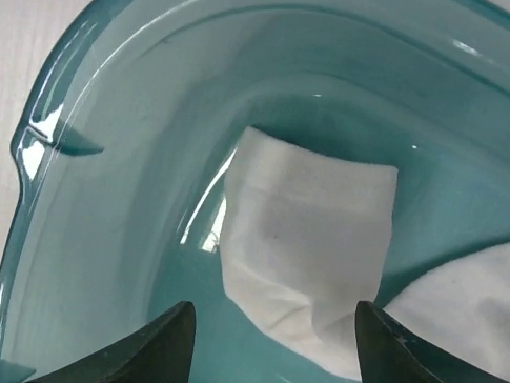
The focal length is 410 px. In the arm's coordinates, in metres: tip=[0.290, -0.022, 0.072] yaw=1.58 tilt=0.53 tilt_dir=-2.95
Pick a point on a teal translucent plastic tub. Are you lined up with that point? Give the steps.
Teal translucent plastic tub: at (64, 208)
Going straight down, the gripper lands at: (280, 285)
Gap right in the image ≈ -0.115 m
Gap up in the image ≈ 0.018 m
Image right, in the arm's axes = (cos(yaw), sin(yaw)) = (cos(1.58), sin(1.58)) = (-0.009, 1.000)
Image up, in the arm's axes = (-sin(yaw), cos(yaw)) = (-1.000, -0.009)
Move = gap right × image right + gap up × image up = -0.115 × (-0.009, 1.000) + 0.018 × (-1.000, -0.009) = (-0.017, -0.115) m
Target = tip + move = (0.290, -0.022) + (-0.017, -0.115) = (0.273, -0.137) m
Distance to move = √((-0.017)² + (-0.115)²) = 0.116 m
Lined up (within 0.02 m)? 0.116 ≥ 0.02, so no
